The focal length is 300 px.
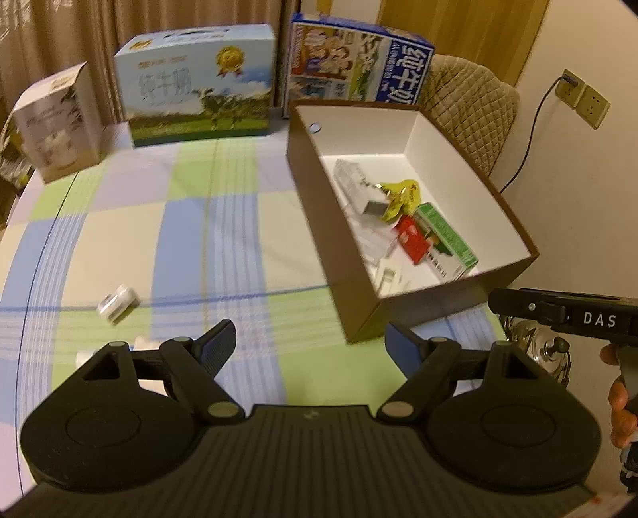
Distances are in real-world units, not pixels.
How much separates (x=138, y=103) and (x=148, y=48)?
106mm

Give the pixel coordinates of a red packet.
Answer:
[410,243]

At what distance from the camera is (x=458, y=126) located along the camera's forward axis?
2.237 feet

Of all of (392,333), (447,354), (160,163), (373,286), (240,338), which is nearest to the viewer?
(447,354)

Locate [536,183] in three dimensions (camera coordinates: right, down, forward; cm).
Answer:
(66.4, -20.8, 67.6)

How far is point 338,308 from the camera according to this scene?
34.5cm

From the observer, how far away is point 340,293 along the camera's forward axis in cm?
32.8

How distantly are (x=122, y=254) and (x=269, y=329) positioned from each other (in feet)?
0.765

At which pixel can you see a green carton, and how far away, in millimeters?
(446,235), 371 millimeters

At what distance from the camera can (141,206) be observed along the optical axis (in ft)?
1.327

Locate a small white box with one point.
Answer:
(55, 124)

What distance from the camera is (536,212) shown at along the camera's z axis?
0.695m

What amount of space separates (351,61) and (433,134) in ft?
0.684

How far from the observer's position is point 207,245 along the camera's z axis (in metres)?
0.382

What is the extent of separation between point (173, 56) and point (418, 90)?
0.474 m

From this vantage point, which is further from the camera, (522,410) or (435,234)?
(435,234)

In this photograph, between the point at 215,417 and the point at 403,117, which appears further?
the point at 403,117

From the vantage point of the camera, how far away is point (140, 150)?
0.481 m

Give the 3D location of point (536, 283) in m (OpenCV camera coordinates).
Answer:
(0.690, 0.093, 0.723)

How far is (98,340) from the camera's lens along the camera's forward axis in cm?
28.0
